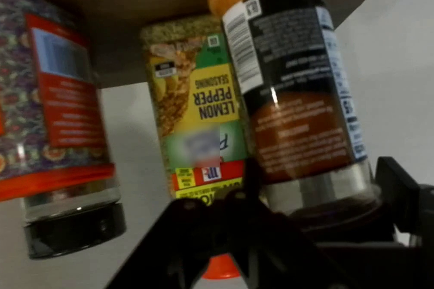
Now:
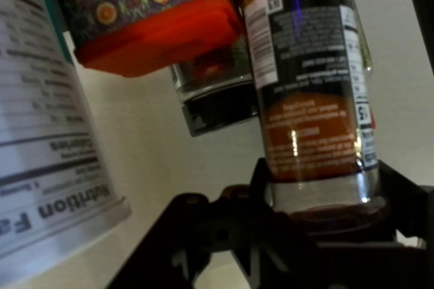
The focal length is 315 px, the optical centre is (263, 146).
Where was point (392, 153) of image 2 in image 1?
hidden
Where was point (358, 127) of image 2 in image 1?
moved
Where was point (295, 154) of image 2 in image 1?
moved
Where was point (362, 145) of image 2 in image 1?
moved
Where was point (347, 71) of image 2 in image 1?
moved
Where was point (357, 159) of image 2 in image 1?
moved
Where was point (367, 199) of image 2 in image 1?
moved
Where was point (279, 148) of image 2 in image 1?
moved
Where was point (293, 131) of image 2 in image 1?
moved
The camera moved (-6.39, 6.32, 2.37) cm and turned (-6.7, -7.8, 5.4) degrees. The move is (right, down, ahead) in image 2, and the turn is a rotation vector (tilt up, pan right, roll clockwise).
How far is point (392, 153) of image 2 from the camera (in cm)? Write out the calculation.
In image 1: hidden, so can't triangulate
Depth ≈ 38.9 cm
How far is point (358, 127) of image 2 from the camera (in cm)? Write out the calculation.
In image 1: it moved, so can't triangulate
Depth ≈ 12.3 cm
